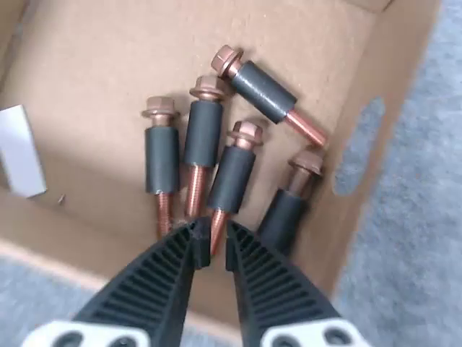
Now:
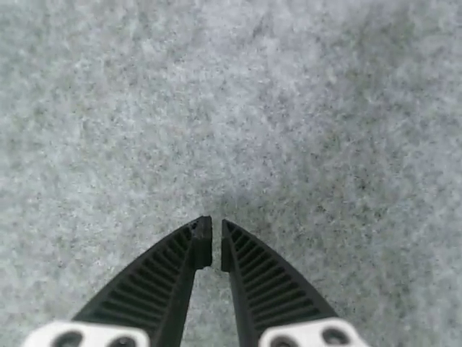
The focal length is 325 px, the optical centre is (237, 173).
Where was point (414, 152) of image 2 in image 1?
out of view
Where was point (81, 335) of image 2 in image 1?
on the gripper
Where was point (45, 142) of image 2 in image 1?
out of view
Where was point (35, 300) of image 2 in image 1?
out of view
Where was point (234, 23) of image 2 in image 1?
out of view
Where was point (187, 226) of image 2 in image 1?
on the gripper
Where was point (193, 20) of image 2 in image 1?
out of view
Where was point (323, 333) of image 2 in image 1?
on the gripper
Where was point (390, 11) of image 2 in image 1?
out of view
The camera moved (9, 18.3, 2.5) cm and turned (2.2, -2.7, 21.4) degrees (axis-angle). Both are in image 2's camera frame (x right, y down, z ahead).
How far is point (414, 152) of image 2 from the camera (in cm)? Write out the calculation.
In image 1: out of view, so can't triangulate
Estimated depth ≈ 14.0 cm
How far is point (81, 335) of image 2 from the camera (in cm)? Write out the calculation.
In image 1: it moves with the camera, so can't triangulate
Estimated depth ≈ 7.1 cm
